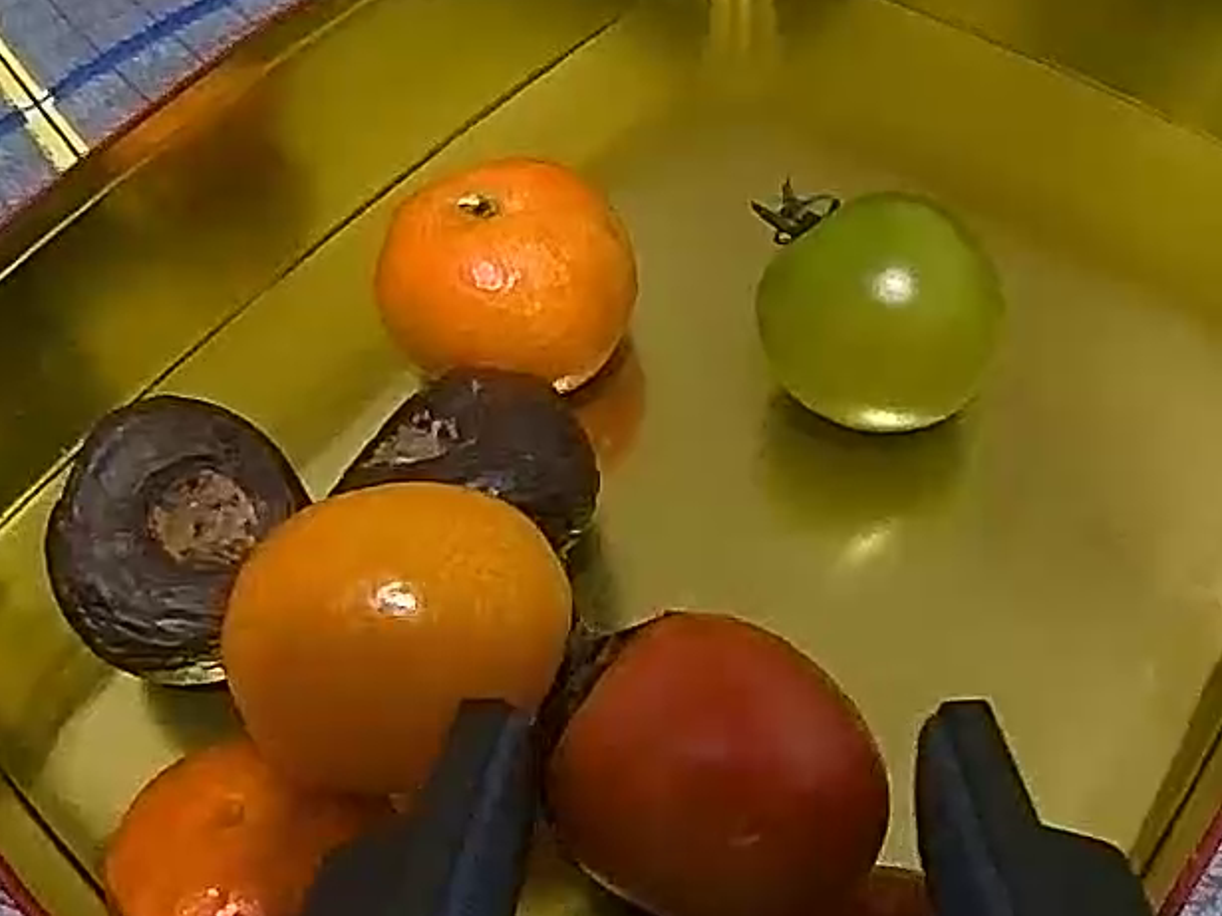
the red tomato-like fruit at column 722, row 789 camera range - 4 in
